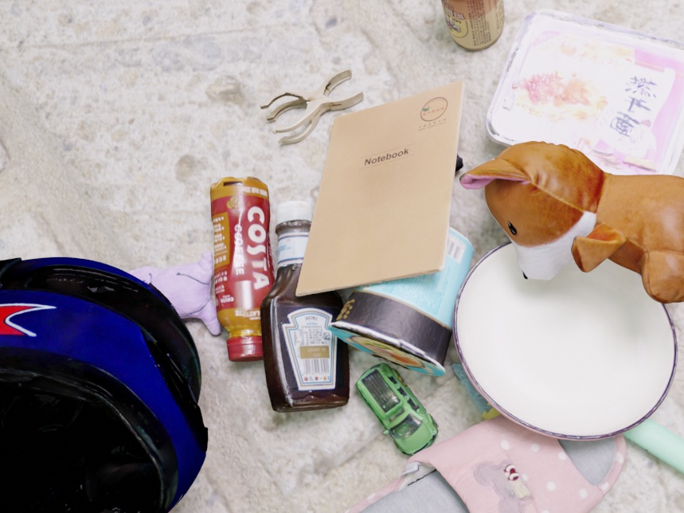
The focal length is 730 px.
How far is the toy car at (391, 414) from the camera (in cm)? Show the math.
Endpoints: (365, 371), (425, 447)
True size ≈ 8.9 cm
Apparent size = √((425 - 365)² + (447 - 371)²) = 97 px
Depth = focal length × true size / apparent size = 730 × 8.9 / 97 = 67.0 cm
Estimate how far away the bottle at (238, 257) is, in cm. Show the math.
Endpoints: (239, 178), (245, 361)
True size ≈ 17.7 cm
Apparent size = √((245 - 239)² + (361 - 178)²) = 183 px
Depth = focal length × true size / apparent size = 730 × 17.7 / 183 = 70.6 cm
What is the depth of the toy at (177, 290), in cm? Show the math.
Endpoints: (127, 272), (212, 272)
True size ≈ 8.5 cm
Apparent size = 212 - 127 = 85 px
Depth = focal length × true size / apparent size = 730 × 8.5 / 85 = 73.0 cm
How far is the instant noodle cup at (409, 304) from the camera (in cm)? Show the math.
Endpoints: (451, 227), (417, 372)
True size ≈ 13.3 cm
Apparent size = √((451 - 417)² + (372 - 227)²) = 149 px
Depth = focal length × true size / apparent size = 730 × 13.3 / 149 = 65.2 cm
